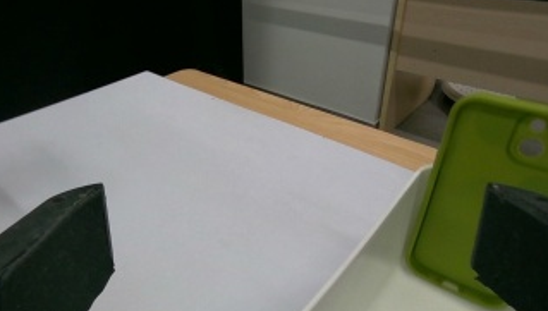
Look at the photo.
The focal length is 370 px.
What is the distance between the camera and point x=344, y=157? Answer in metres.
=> 0.454 metres.
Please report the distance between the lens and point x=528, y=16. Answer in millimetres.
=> 1196 millimetres.
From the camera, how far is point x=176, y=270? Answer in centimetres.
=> 31.1 centimetres.
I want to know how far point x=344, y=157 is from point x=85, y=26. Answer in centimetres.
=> 108.4 centimetres.
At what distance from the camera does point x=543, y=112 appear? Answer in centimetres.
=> 21.4 centimetres.
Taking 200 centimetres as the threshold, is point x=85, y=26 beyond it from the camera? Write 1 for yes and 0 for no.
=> 0
